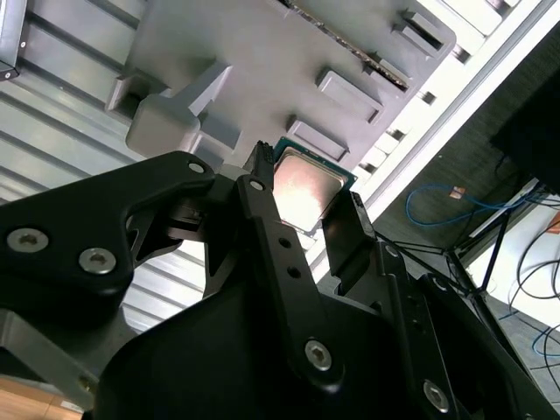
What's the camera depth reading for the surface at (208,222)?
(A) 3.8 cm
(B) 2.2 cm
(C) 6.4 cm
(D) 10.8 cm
D
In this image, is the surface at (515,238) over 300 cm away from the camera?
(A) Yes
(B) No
B
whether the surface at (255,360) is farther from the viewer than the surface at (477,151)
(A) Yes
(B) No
B
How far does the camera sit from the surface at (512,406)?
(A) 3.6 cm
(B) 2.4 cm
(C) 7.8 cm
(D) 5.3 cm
C
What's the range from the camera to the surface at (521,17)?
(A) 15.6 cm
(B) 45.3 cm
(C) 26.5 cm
C
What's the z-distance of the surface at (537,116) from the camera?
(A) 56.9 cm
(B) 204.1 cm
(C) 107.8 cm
C
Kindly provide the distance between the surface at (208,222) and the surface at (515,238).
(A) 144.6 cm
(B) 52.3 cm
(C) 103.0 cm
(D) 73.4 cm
A
